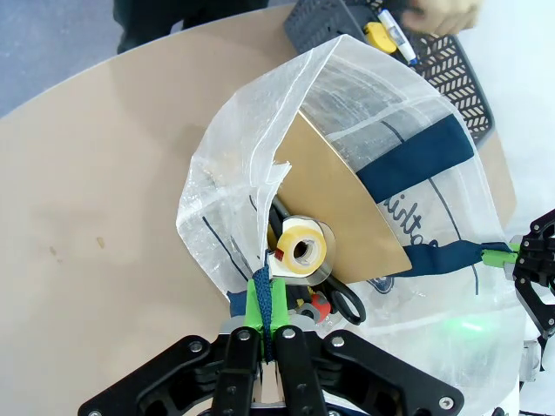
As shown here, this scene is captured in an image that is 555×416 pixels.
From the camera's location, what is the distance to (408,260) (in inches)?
11.42

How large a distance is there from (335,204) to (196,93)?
0.215 meters

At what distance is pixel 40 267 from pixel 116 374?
0.149 m

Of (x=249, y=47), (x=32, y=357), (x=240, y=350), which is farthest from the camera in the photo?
(x=249, y=47)

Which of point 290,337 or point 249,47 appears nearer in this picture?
point 290,337

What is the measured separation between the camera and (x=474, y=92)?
0.361 m

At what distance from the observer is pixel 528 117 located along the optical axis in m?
0.931

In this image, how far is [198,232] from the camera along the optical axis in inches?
13.52

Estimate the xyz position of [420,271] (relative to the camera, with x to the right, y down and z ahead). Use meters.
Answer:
(0.148, 0.066, 0.300)

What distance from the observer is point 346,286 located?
36.3 centimetres

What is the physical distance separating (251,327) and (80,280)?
0.277m

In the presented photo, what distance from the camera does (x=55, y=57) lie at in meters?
0.988

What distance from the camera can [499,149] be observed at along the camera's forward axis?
654 millimetres

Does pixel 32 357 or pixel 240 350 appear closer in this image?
pixel 240 350

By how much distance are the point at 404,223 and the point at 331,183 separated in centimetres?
8.1

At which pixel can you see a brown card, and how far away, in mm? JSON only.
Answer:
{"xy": [343, 212], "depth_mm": 294}

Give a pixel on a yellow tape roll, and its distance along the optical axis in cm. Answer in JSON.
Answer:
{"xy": [301, 250], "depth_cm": 31.6}

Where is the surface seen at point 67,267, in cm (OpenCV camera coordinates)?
(-22.8, 6.4, 28.6)

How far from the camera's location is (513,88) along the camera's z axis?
93.5 centimetres
